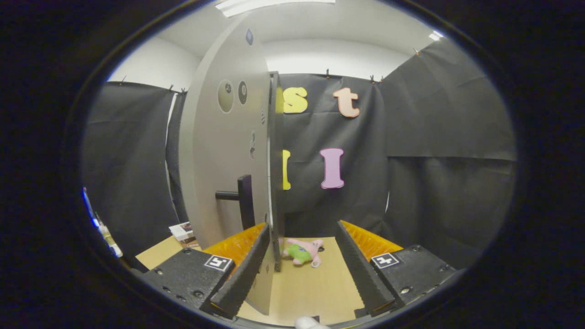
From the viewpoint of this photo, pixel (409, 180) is 73 cm away.
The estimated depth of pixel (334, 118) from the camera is 100 cm.
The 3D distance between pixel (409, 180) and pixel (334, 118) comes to 73 cm.
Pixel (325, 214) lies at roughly 104 cm from the camera.
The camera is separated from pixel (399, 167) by 84 cm.
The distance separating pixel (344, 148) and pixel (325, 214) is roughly 57 cm.
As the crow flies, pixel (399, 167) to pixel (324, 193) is 59 cm.
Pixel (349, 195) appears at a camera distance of 102 cm.
